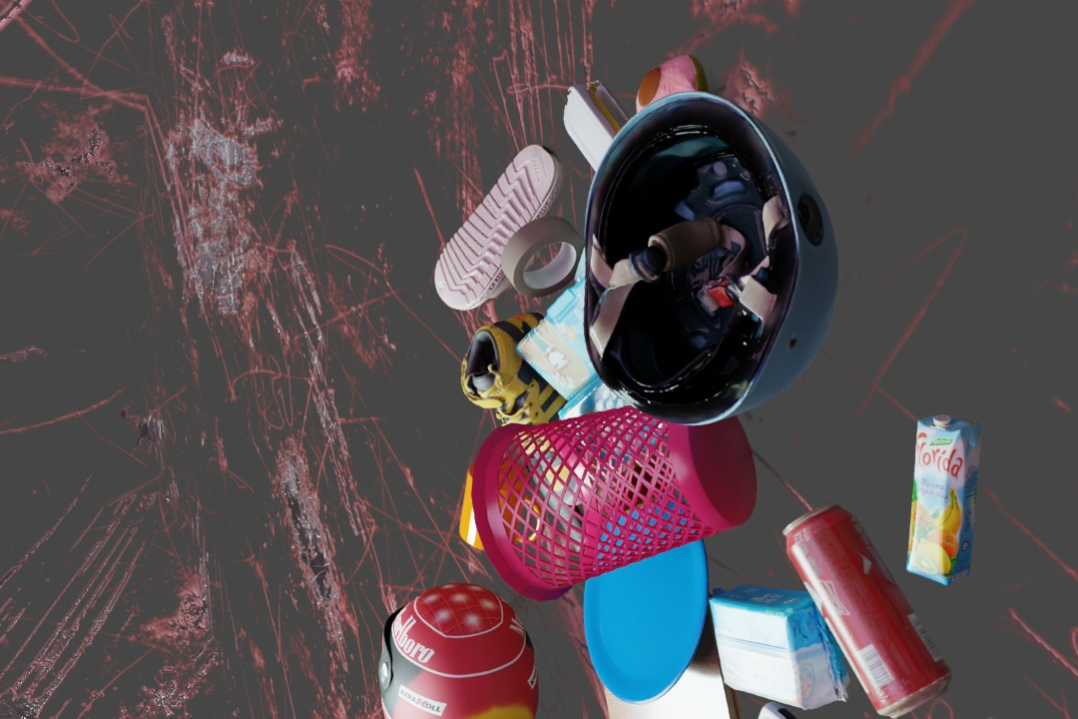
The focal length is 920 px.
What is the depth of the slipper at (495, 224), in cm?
111.6
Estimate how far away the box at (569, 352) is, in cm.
94.9
